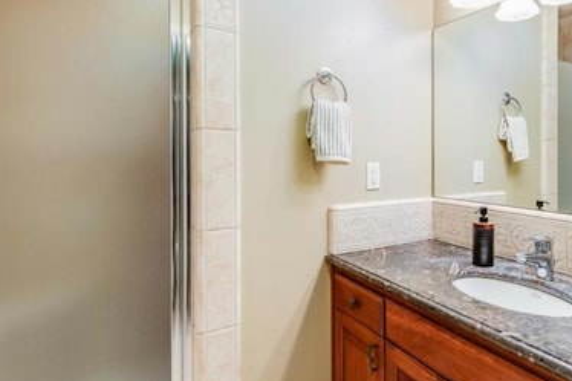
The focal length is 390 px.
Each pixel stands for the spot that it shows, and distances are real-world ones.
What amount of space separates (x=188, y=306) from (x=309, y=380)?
596mm

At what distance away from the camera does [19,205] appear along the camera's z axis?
4.33ft

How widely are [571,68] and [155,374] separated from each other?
1860 mm

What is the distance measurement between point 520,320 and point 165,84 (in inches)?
51.7

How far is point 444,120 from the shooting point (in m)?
1.79

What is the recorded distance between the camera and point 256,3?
147cm

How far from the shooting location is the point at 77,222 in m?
1.38

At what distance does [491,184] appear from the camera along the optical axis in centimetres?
161

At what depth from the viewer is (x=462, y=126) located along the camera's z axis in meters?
1.73

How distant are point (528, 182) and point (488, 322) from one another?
802 millimetres

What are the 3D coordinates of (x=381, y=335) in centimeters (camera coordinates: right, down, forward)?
(33, 48, 134)

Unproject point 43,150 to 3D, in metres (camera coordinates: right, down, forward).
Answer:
(-0.71, -0.13, 1.33)

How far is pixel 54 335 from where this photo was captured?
4.58 feet

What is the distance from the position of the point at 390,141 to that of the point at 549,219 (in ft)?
2.37

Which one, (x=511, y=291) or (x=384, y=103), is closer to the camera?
(x=511, y=291)

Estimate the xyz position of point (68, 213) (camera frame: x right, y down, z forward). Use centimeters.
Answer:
(-65, 6, 137)

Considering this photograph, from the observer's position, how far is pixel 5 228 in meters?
1.31

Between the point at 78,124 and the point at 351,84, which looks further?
the point at 351,84

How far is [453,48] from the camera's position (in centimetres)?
171

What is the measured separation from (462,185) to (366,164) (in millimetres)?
481

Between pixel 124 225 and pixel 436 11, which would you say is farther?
pixel 436 11
